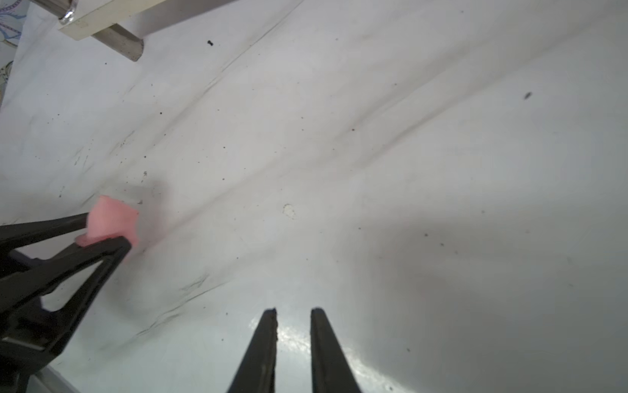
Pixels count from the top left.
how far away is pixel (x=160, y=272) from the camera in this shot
20.4 centimeters

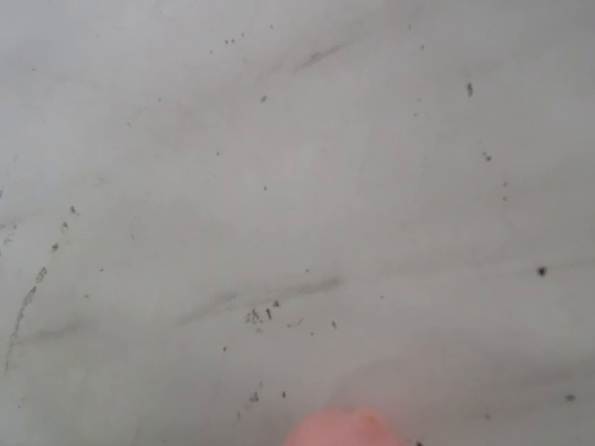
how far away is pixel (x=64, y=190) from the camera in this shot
13.8 centimeters

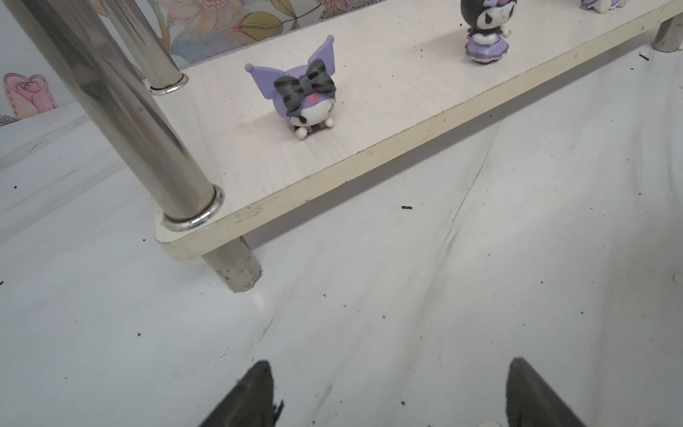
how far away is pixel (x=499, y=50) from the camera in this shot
21.8 centimeters

